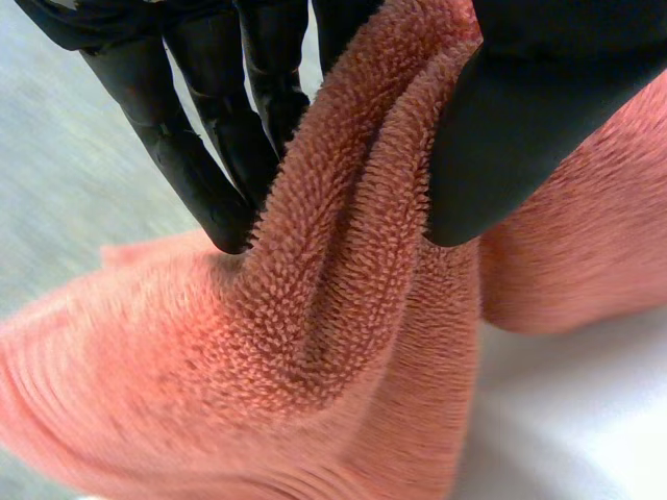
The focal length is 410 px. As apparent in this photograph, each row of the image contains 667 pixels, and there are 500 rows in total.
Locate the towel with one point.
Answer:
(344, 314)

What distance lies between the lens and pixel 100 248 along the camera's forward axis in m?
0.567

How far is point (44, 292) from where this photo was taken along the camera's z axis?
55.4cm
